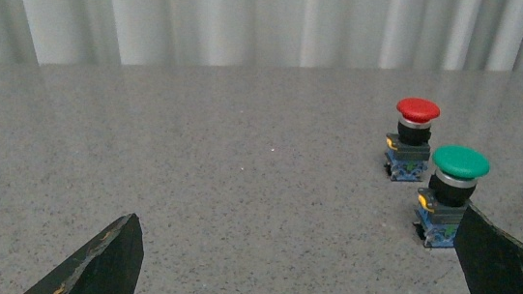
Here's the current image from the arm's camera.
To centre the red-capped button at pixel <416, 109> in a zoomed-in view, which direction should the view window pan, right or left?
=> right
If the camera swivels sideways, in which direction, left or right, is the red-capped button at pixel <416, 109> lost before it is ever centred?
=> left
